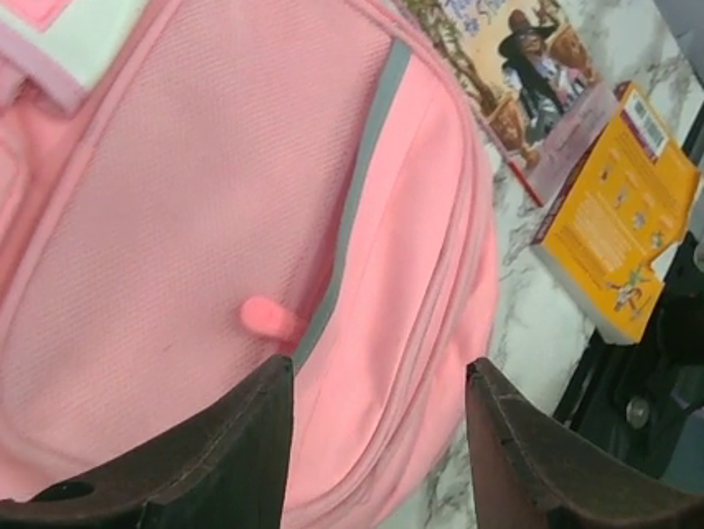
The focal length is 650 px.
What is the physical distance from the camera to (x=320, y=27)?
0.28 meters

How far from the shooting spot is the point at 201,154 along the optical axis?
24.9 centimetres

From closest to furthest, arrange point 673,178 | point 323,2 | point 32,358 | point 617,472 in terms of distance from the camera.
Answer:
point 617,472 → point 32,358 → point 323,2 → point 673,178

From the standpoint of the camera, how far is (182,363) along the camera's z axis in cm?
23.9

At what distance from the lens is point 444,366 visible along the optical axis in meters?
0.28

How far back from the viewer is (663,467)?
566 millimetres

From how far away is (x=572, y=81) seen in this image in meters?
0.52

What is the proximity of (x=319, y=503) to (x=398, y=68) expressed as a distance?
18.8 cm

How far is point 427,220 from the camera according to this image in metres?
0.28

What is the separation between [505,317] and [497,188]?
96 millimetres

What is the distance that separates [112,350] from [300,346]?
6.5cm

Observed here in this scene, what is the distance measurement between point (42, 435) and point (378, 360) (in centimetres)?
12.4

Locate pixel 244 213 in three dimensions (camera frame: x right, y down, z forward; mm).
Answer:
(-41, -19, 254)

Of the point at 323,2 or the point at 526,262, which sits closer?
the point at 323,2

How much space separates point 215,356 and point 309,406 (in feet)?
0.14

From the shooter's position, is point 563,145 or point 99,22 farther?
point 563,145

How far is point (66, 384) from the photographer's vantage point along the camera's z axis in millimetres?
218

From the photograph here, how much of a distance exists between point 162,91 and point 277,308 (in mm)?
90

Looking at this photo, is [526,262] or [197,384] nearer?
[197,384]

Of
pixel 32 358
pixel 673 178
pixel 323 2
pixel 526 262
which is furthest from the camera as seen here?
pixel 673 178

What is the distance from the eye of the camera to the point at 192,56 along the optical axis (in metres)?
0.25

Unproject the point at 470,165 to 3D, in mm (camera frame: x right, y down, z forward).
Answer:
(56, -46, 303)

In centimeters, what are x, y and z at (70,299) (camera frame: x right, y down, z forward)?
(-9.3, 1.2, 22.1)
